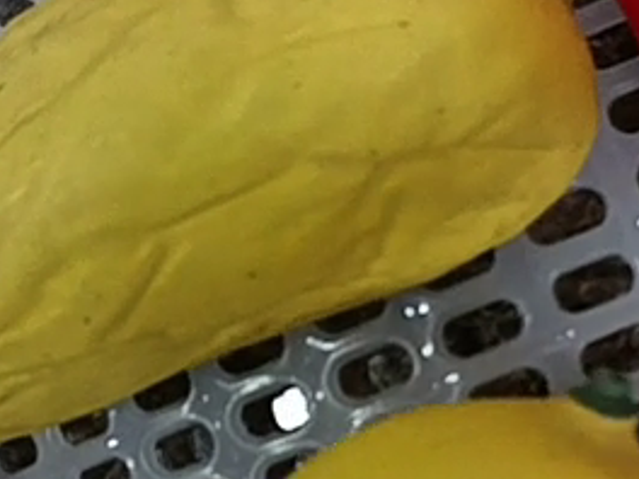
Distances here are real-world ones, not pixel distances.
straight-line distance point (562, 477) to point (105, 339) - 5cm
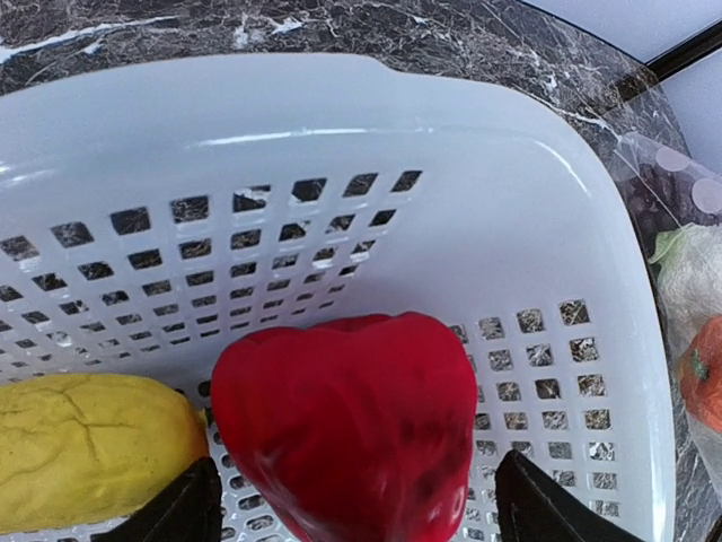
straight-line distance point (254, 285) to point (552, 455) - 10cm
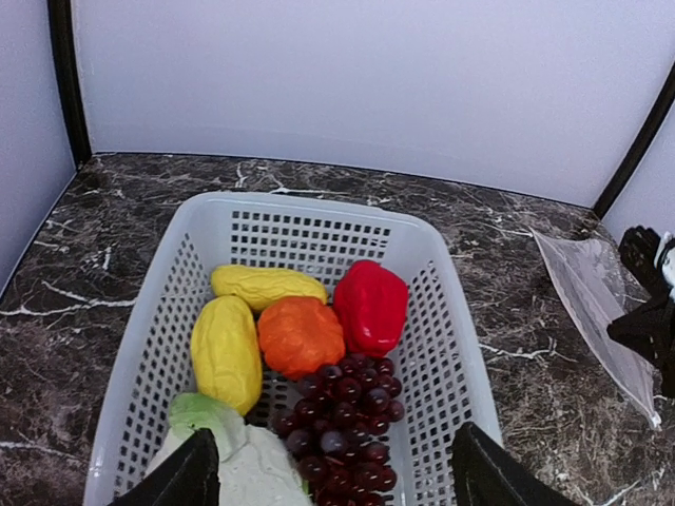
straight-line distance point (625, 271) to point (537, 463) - 52cm
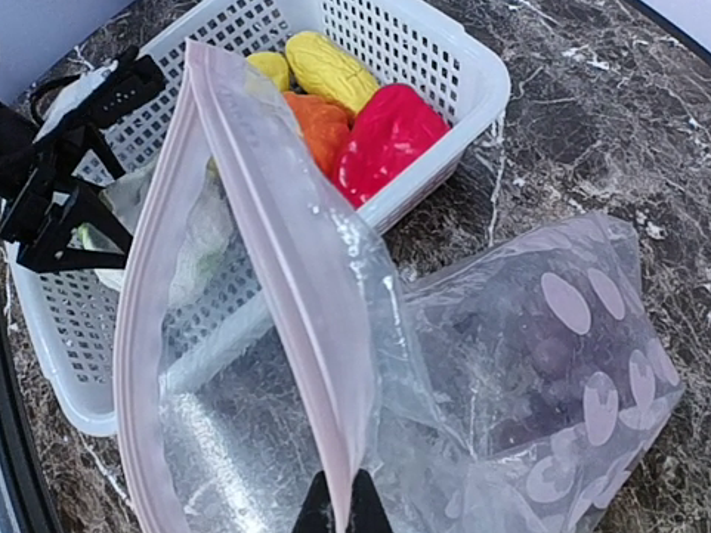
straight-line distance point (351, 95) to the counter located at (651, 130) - 24cm
